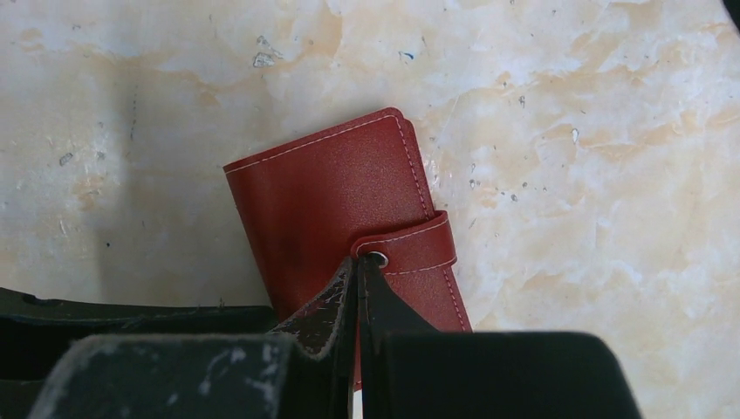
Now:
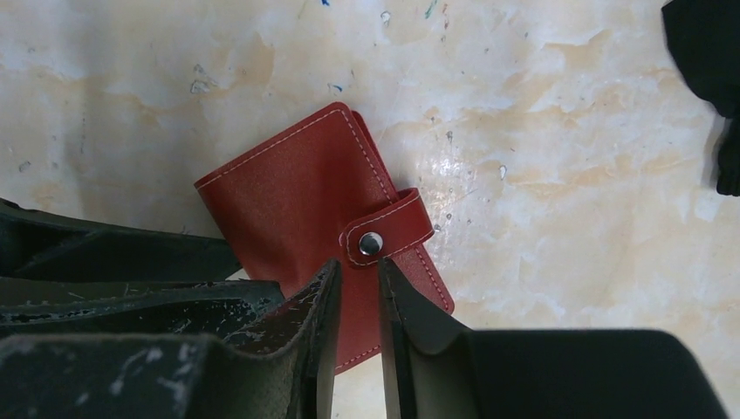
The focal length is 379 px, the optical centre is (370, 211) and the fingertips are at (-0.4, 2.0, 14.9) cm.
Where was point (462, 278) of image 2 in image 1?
[540, 250]
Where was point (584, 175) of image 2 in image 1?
[652, 133]
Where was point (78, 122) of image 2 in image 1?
[129, 105]
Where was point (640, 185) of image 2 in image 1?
[705, 141]
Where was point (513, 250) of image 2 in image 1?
[589, 216]
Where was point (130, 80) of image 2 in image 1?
[187, 56]
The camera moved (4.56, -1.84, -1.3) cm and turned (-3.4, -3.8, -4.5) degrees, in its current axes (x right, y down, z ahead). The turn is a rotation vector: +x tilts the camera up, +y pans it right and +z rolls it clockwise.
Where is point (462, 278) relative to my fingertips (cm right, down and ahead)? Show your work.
In image 1: (540, 250)
Lens distortion: small
Without the rotation = (540, 250) rotated by (3.4, 3.8, 4.5) degrees = (567, 243)
Shift in x = 567 − 462 = 105 px
Pixels from centre = 567 − 370 = 197 px
Depth = (focal length × move right − pixels from centre × move ahead) ÷ shift = (379 × 4.56 − 197 × (-1.3)) ÷ 105 = (1728.24 − (-256.1)) ÷ 105 = 1984.34 ÷ 105 = 18.9 cm
Right of the camera = (x − centre x) × depth ÷ focal length = (462 − 370) × 18.9 ÷ 379 = 4.6 cm
Down from the camera = (y − centre y) × depth ÷ focal length = (278 − 211) × 18.9 ÷ 379 = 3.3 cm
From the fingertips = (right, down, depth) − fingertips = (4.6, 3.3, 18.9) − (-0.4, 2.0, 14.9) = (5.0, 1.3, 4.0) cm
Between the fingers? no
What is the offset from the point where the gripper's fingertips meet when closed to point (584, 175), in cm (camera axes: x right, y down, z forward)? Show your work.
In image 1: (652, 133)
Lens distortion: small
Without the rotation = (652, 133) rotated by (3.4, 3.8, 4.5) degrees = (704, 129)
Shift in x = 704 − 584 = 120 px
Pixels from centre = 704 − 370 = 334 px
Depth = (focal length × move right − pixels from centre × move ahead) ÷ shift = (379 × 4.56 − 334 × (-1.3)) ÷ 120 = (1728.24 − (-434.2)) ÷ 120 = 2162.44 ÷ 120 = 18.0 cm
Right of the camera ≈ 10.3 cm
Down from the camera ≈ -1.8 cm
From the fingertips = (right, down, depth) − fingertips = (10.3, -1.8, 18.0) − (-0.4, 2.0, 14.9) = (10.7, -3.8, 3.1) cm
Between the fingers? no
